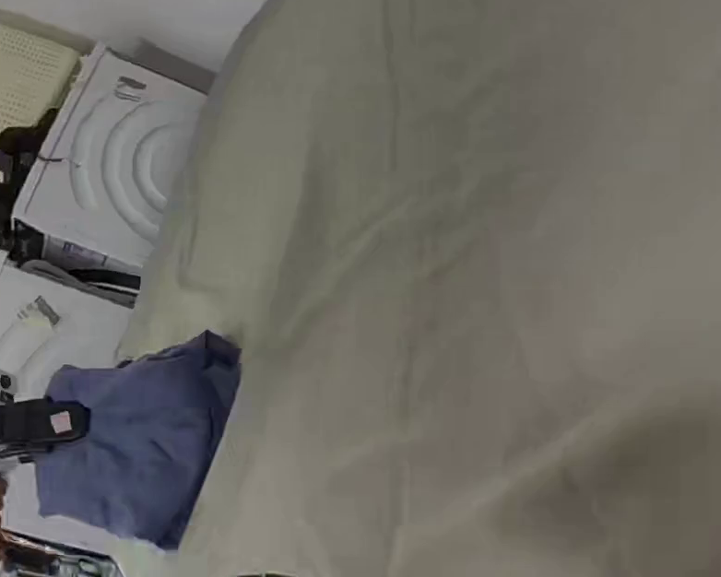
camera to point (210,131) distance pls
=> 97.8 cm.
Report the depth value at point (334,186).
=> 35.0 cm.
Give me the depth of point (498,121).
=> 22.6 cm.
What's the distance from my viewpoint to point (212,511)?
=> 33.5 cm.
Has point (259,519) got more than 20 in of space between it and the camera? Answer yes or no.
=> No.
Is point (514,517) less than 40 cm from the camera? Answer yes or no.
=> Yes.
